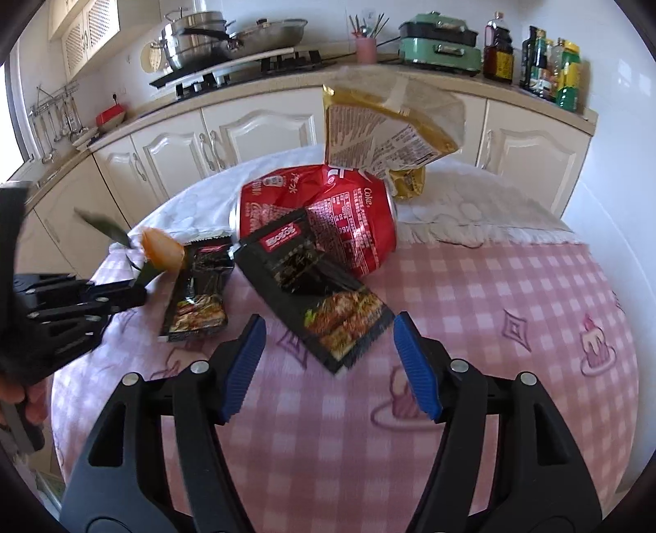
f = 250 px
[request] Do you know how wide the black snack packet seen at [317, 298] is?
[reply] 4.8 centimetres.
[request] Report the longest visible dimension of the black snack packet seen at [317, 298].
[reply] 9.5 centimetres.
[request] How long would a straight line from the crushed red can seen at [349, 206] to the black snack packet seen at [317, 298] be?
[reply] 5.9 centimetres.
